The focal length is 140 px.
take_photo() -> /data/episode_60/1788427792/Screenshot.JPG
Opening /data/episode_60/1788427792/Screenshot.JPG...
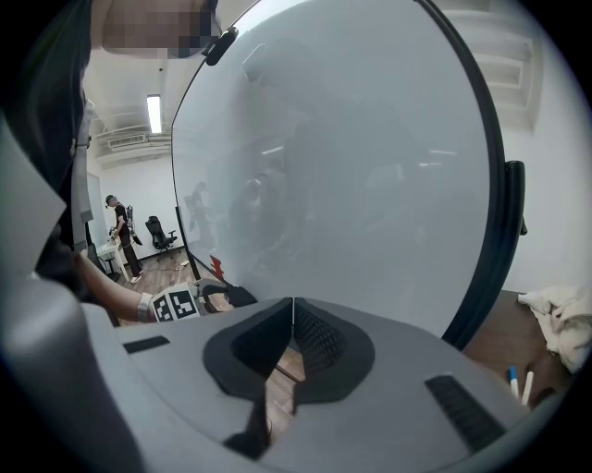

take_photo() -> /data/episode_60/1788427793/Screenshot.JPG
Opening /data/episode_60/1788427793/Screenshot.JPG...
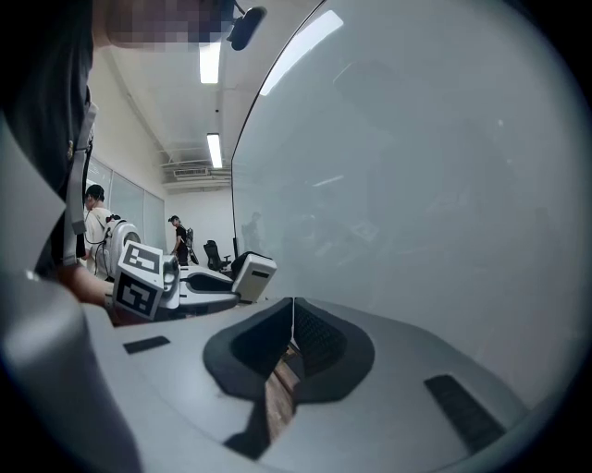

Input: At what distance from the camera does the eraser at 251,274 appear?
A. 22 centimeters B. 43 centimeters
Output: A
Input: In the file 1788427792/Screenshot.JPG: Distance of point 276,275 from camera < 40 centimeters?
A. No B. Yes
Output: B
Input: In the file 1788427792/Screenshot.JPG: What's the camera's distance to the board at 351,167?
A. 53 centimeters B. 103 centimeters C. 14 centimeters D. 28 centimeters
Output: C
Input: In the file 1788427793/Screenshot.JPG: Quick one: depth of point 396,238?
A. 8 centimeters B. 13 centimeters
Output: B
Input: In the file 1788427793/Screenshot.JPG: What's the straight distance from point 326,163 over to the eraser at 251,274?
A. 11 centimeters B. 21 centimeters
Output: B
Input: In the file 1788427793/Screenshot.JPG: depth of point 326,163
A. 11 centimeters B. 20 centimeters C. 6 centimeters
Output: B
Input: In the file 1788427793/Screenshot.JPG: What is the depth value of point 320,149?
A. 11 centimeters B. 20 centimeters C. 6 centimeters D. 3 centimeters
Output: B
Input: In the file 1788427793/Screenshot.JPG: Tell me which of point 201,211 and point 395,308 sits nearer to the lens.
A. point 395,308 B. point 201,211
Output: A
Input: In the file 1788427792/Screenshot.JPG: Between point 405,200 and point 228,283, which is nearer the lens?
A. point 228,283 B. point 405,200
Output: B
